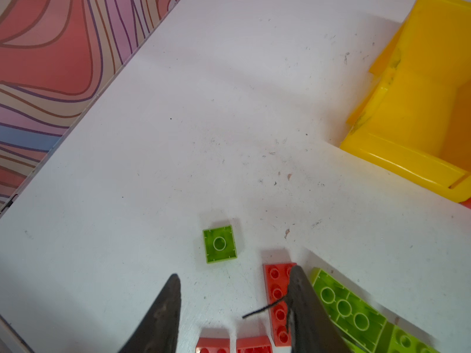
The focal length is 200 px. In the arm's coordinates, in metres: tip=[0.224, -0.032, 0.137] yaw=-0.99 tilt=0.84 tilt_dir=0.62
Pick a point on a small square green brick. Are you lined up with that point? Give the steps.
Small square green brick: at (220, 243)
Going straight down, the gripper lands at: (220, 269)
Gap right in the picture ≈ 0.001 m
Gap up in the picture ≈ 0.025 m
Picture right, in the arm's axes = (cos(yaw), sin(yaw)) = (cos(-0.99), sin(-0.99)) = (0.549, -0.836)
Picture up, in the arm's axes = (-sin(yaw), cos(yaw)) = (0.836, 0.549)
Move = gap right × picture right + gap up × picture up = 0.001 × (0.549, -0.836) + 0.025 × (0.836, 0.549) = (0.021, 0.013) m
Goal = tip + move = (0.224, -0.032) + (0.021, 0.013) = (0.245, -0.019) m
Distance to move = √(0.021² + 0.013²) = 0.025 m
Lined up (within 0.02 m)? 0.025 ≥ 0.02, so no
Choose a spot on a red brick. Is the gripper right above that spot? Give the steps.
Red brick: at (276, 293)
Going straight down, the gripper lands at: (220, 269)
Gap right in the picture ≈ 0.054 m
Gap up in the picture ≈ -0.019 m
Picture right, in the arm's axes = (cos(yaw), sin(yaw)) = (cos(-0.99), sin(-0.99)) = (0.549, -0.836)
Picture up, in the arm's axes = (-sin(yaw), cos(yaw)) = (0.836, 0.549)
Move = gap right × picture right + gap up × picture up = 0.054 × (0.549, -0.836) + (-0.019) × (0.836, 0.549) = (0.014, -0.056) m
Goal = tip + move = (0.224, -0.032) + (0.014, -0.056) = (0.238, -0.088) m
Distance to move = √(0.014² + (-0.056)²) = 0.058 m
Lined up (within 0.02 m)? 0.058 ≥ 0.02, so no
